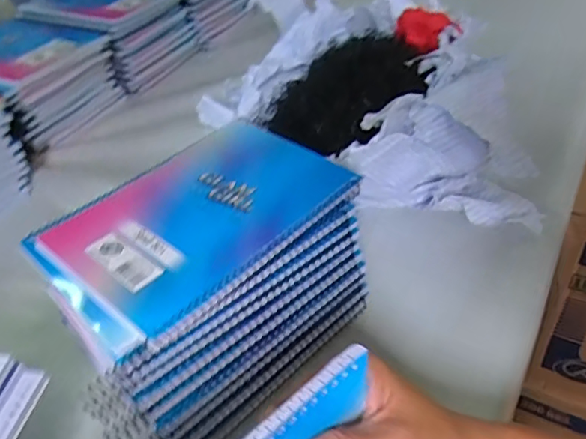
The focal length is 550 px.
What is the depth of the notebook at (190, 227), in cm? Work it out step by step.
Edges: (106, 353), (342, 167)
True span ≈ 22.1 cm
Apparent span = sqrt((342 - 106)^2 + (353 - 167)^2) = 300 px
Distance from the camera = focal length * true span / apparent span = 550 * 22.1 / 300 = 40.5 cm
